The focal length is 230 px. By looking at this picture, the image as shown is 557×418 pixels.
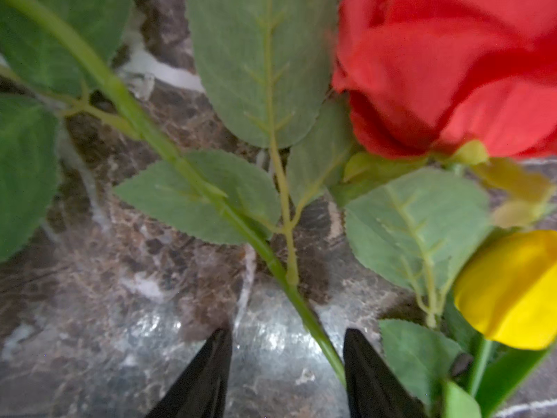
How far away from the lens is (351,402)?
8.7 centimetres

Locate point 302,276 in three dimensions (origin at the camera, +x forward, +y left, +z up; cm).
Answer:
(10.0, -1.0, -2.7)

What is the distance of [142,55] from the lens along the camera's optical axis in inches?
2.92

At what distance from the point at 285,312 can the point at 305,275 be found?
1.8cm

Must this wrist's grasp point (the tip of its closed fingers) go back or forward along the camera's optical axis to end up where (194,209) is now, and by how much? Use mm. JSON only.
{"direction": "back", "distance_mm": 17}

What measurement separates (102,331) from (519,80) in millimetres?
143

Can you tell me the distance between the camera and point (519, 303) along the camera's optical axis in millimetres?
82

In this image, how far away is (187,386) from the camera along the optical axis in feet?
0.22

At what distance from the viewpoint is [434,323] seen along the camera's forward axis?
0.344ft

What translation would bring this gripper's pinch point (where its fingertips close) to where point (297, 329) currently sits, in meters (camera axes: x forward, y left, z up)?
(0.010, -0.005, -0.001)

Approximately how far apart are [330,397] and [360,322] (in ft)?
0.14

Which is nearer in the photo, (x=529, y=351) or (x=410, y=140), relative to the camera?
(x=410, y=140)

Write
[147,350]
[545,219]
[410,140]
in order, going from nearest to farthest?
[410,140]
[147,350]
[545,219]

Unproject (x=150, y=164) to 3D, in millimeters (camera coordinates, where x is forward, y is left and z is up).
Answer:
(75, 40, 13)

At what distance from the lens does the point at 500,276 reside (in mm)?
86

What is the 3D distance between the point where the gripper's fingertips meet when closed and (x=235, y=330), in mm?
23

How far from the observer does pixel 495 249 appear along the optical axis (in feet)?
0.29

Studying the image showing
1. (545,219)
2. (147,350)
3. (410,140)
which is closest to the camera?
(410,140)

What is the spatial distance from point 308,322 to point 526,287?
0.267ft

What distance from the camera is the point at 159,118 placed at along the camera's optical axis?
0.08 metres

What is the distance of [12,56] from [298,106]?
7.7 centimetres

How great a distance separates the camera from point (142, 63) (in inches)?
2.93

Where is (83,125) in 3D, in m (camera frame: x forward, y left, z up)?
(0.076, 0.061, 0.025)

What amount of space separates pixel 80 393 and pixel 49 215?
68mm

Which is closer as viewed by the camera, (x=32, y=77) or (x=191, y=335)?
(x=32, y=77)

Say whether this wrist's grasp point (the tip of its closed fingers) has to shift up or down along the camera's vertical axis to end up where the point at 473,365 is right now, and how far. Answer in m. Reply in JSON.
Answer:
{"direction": "down", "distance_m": 0.019}

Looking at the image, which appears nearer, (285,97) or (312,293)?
(285,97)
